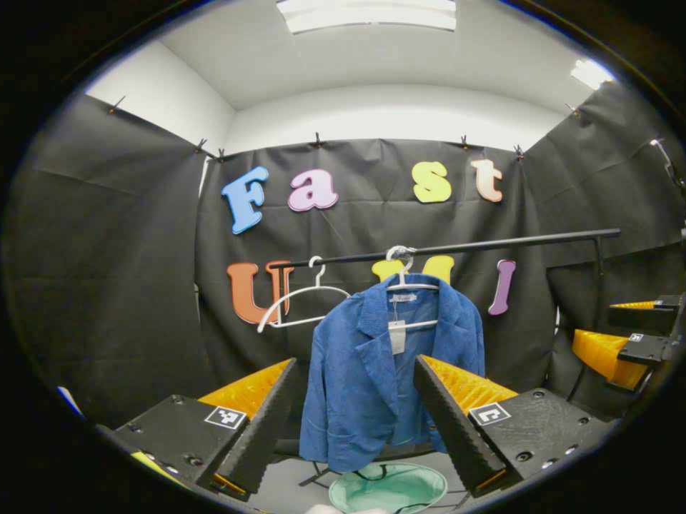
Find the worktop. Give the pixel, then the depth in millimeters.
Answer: worktop not found
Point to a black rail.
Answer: (472, 247)
